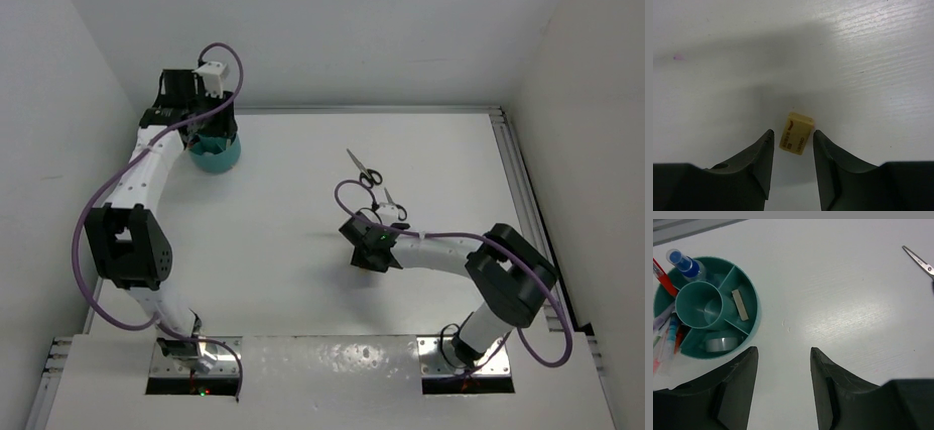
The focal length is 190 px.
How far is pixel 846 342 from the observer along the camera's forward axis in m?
0.379

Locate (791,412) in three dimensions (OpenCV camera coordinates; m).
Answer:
(-0.005, 0.170, 0.363)

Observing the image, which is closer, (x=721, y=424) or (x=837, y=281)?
(x=721, y=424)

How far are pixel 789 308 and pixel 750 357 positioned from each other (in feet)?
0.842

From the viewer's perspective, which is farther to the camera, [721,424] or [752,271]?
[752,271]

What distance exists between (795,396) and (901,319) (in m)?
0.265

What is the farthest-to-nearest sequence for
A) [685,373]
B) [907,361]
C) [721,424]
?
[907,361] > [685,373] > [721,424]

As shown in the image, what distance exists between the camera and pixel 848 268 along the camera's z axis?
390mm

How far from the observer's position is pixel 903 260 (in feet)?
1.309

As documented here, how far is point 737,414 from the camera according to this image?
0.094 m

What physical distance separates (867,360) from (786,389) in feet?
0.562

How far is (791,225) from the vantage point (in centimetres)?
38.8

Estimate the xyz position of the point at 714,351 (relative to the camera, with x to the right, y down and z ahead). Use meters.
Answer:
(-0.120, 0.041, 0.287)

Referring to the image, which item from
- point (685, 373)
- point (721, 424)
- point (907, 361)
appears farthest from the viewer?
point (907, 361)

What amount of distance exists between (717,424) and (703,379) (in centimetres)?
2.2

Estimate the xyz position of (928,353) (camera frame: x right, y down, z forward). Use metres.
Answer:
(0.277, 0.060, 0.389)

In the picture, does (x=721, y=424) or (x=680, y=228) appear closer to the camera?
(x=721, y=424)

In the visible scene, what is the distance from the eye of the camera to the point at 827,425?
0.081 metres

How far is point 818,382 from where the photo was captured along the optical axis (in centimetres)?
10.7

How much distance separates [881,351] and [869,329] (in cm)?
5.0

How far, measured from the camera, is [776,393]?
1.193ft

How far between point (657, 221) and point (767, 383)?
1.299 feet

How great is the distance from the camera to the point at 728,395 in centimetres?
8.1
